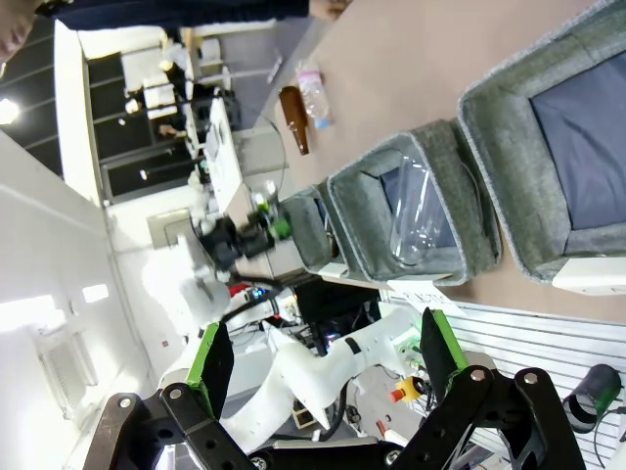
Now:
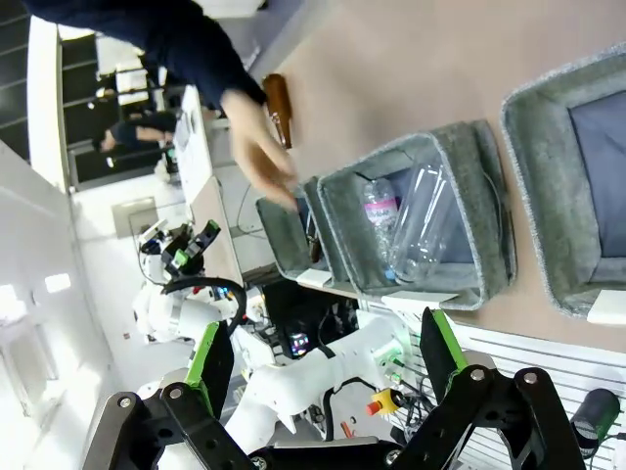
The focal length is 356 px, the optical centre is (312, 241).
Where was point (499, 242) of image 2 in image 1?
[480, 223]
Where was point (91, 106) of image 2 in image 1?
[122, 122]
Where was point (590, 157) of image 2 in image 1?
[552, 139]
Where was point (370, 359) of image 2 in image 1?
[390, 347]
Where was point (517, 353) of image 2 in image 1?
[517, 333]
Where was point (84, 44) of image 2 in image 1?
[110, 62]
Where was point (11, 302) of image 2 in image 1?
[50, 311]
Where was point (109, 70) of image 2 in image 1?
[136, 86]
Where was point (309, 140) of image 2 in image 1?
[324, 145]
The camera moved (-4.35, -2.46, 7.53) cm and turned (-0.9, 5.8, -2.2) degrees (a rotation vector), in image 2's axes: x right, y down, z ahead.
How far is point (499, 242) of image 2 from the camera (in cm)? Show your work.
Same point in image 1: (480, 223)
Lens distortion: too large to triangulate
Depth ≈ 39.9 cm
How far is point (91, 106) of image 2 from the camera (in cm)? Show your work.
Same point in image 1: (122, 122)
Lens distortion: too large to triangulate
Depth ≈ 420.5 cm
